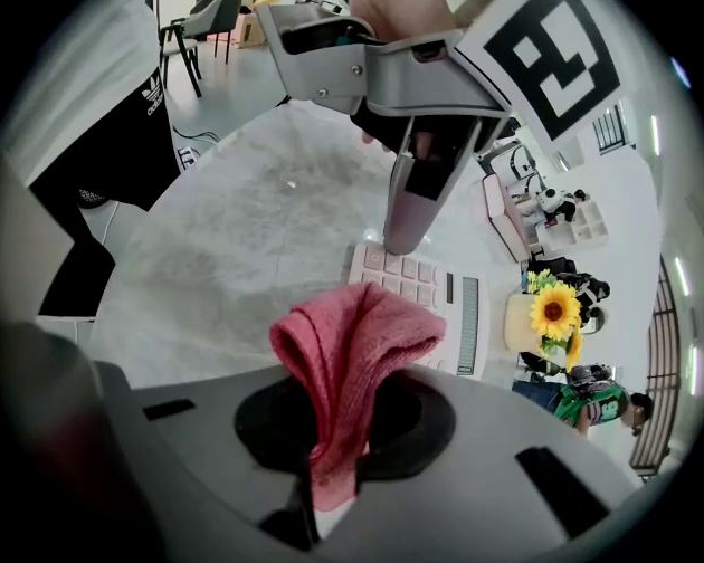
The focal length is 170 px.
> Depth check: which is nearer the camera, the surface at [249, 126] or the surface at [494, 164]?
surface at [249, 126]
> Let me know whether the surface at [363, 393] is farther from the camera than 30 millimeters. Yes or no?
Yes
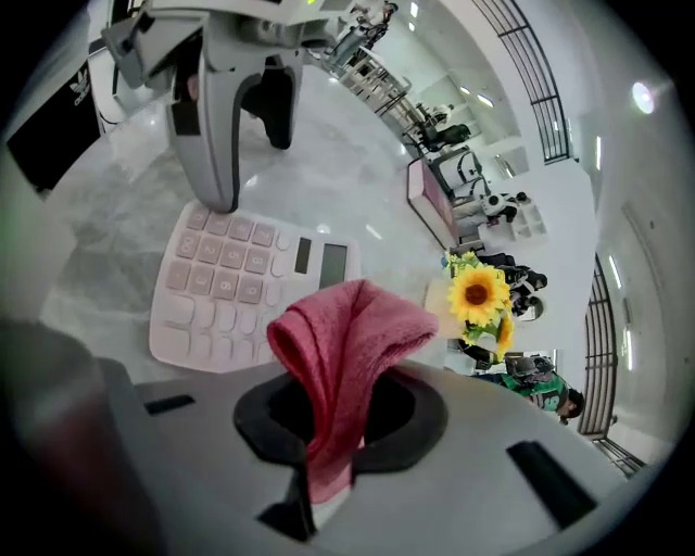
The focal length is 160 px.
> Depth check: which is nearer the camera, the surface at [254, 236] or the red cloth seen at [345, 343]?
red cloth seen at [345, 343]
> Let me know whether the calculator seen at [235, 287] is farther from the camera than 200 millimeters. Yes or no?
No
